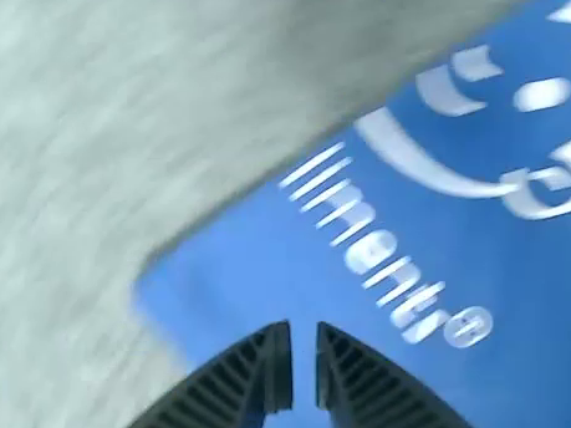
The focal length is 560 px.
Query: Checking: how far is the surface at column 335, row 8 from my camera right now, in centimeters? Round it. Don't use digits.
Result: Twenty centimetres
Query: how far away is the surface at column 6, row 31 from the surface at column 330, row 331
(Unit: centimeters) Round it. Don't use digits.
Result: Eighteen centimetres
Query: The surface at column 554, row 310 — depth, in centimeters? Round it. Don't use digits.
Result: Twenty centimetres
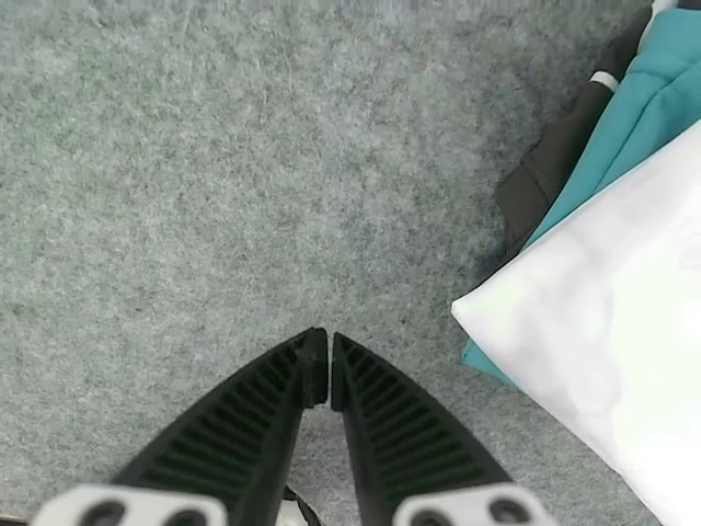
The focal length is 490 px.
Query: Checking: how far is the surface at column 248, row 72 from my camera right now, in centimeters? Round it. Don't use digits.
Result: Twenty-one centimetres
Query: how far away is the surface at column 441, row 173 from the surface at column 248, row 72
(Unit: centimeters) Round it. Don't use digits.
Result: Ten centimetres
Query: The surface at column 539, row 95 — depth, in centimeters? Round it. Don't use digits.
Result: Twenty-two centimetres
